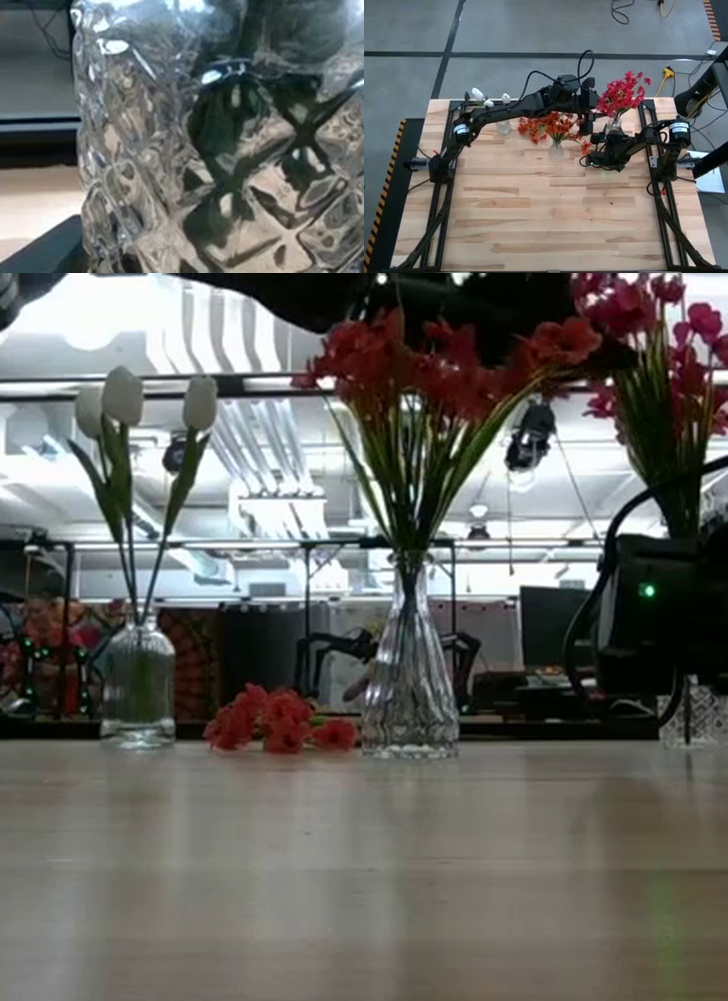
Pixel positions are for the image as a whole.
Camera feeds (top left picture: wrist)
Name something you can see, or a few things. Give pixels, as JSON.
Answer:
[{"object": "cut-glass vase", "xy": [250, 140]}]

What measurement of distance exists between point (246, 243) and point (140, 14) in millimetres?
34

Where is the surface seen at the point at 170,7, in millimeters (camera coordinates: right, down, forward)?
(-1, -18, 75)

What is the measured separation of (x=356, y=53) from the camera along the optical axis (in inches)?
2.69

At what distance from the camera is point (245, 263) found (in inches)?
2.97

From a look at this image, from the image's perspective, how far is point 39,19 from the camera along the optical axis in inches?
127.26

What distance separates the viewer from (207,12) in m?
0.073

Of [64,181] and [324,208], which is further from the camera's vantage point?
[64,181]

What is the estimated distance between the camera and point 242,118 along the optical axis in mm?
67

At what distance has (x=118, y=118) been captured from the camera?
75 mm

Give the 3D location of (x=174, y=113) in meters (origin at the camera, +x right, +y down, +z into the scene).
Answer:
(-0.001, -0.003, 0.069)

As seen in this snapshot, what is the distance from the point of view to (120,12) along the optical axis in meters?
0.076

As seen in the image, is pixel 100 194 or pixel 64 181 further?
pixel 64 181

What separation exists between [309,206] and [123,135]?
0.027 meters

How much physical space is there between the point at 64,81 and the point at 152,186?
246.9 centimetres

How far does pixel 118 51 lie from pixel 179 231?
0.026 metres

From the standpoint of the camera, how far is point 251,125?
0.067 meters
